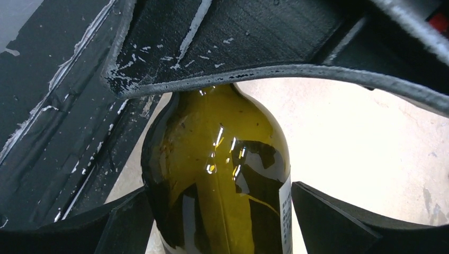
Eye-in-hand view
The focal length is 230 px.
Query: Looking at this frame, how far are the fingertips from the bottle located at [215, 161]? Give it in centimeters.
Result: 6.2 centimeters
